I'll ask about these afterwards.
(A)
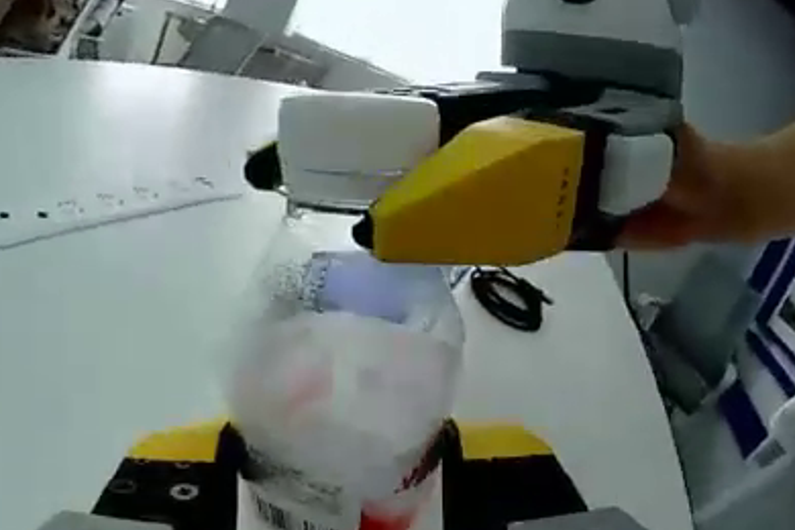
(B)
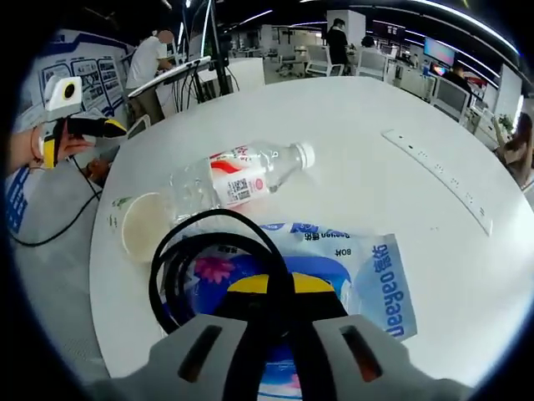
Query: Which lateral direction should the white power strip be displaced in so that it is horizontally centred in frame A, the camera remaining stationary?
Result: Right
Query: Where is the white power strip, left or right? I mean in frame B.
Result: Right
